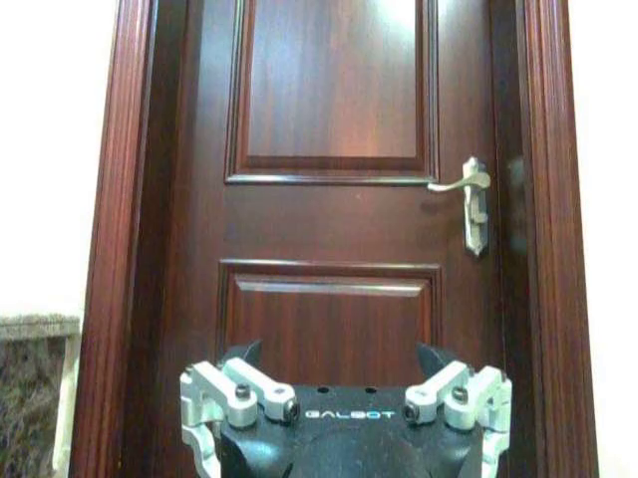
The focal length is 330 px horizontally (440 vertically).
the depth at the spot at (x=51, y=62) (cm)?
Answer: 63.3 centimeters.
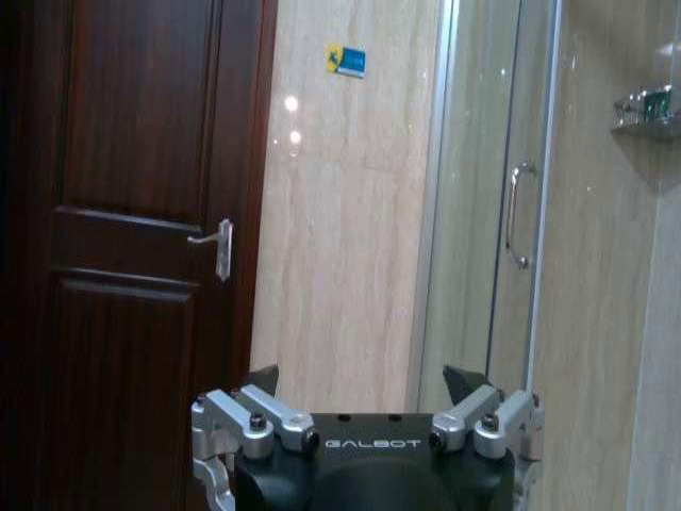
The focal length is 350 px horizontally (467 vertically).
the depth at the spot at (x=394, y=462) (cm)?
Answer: 12.0 centimeters.
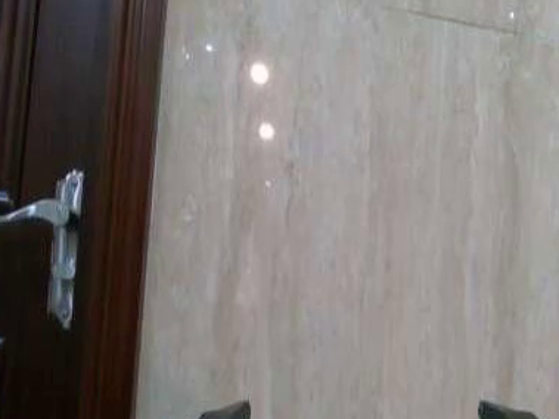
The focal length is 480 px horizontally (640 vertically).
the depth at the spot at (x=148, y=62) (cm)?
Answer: 54.3 centimeters.
